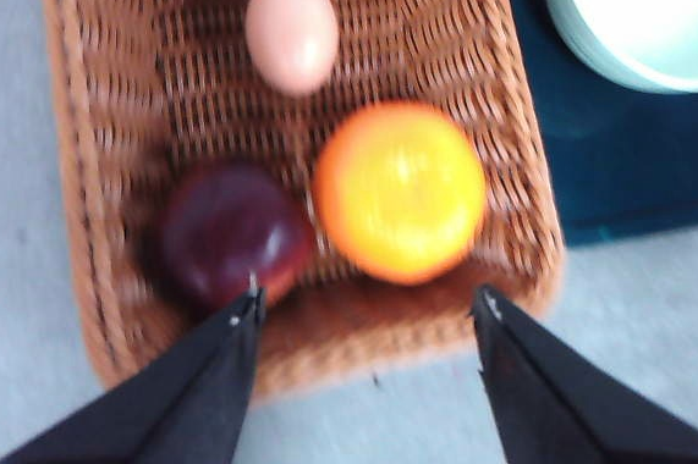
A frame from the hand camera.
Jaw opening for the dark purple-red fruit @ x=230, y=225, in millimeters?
Probably around 60 mm.
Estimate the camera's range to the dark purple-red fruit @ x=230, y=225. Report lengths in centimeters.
Depth: 21.0 cm.
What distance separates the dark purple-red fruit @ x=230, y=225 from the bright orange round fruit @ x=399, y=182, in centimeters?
Around 6.9 cm.
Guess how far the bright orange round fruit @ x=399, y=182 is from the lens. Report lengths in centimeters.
Depth: 22.8 cm.
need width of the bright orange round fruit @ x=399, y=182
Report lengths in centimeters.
That'd be about 7.8 cm.
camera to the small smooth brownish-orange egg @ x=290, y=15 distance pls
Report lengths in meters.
Around 0.251 m.
